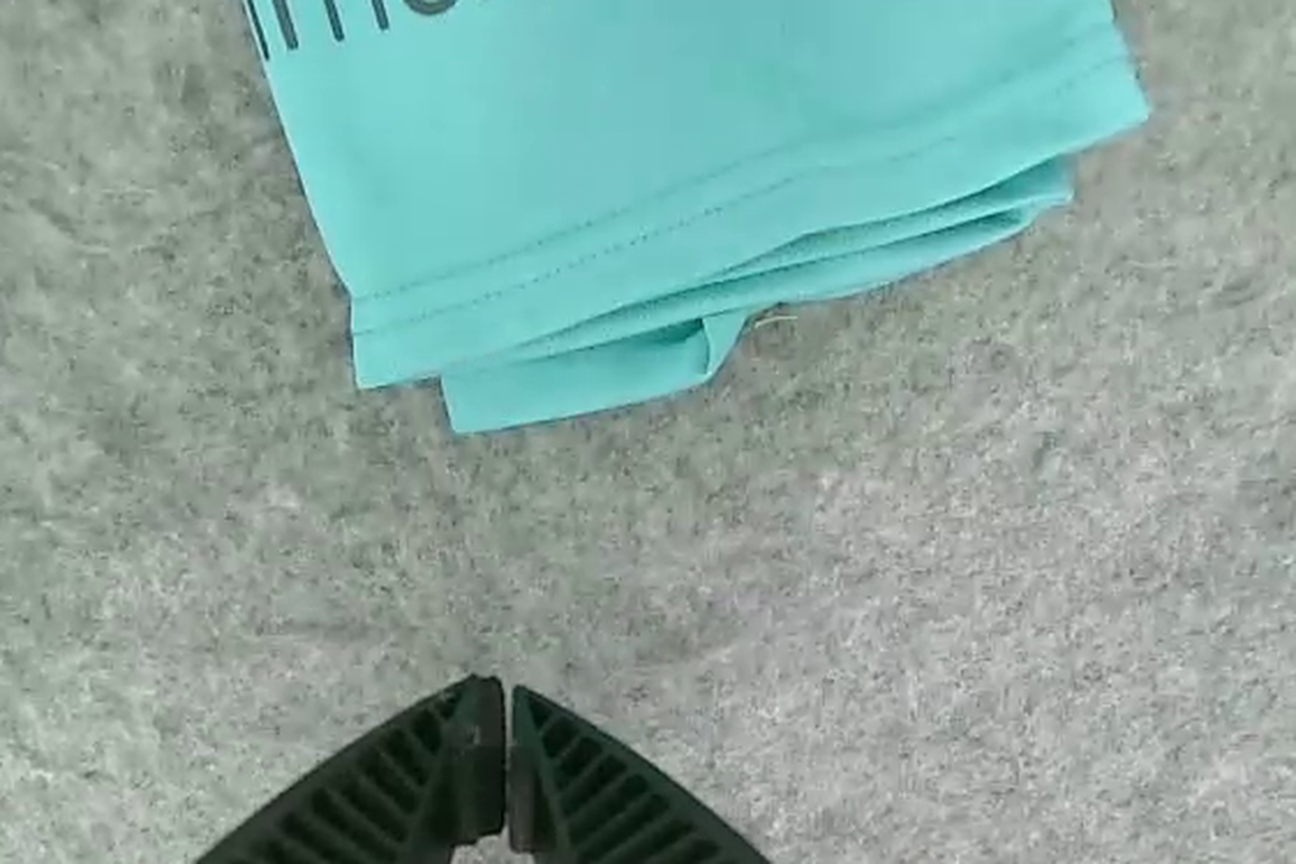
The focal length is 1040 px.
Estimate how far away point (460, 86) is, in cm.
19.1
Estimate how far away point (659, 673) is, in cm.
25.0
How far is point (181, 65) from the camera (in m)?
0.21
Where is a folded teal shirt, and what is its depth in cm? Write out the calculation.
Location: (696, 169)
Endpoints: (310, 209), (1045, 209)
Span in the image = 1045 - 310 = 735 px
Actual span: about 13.8 cm
Depth = focal length * actual span / span in the image = 1040 * 13.8 / 735 = 19.5 cm
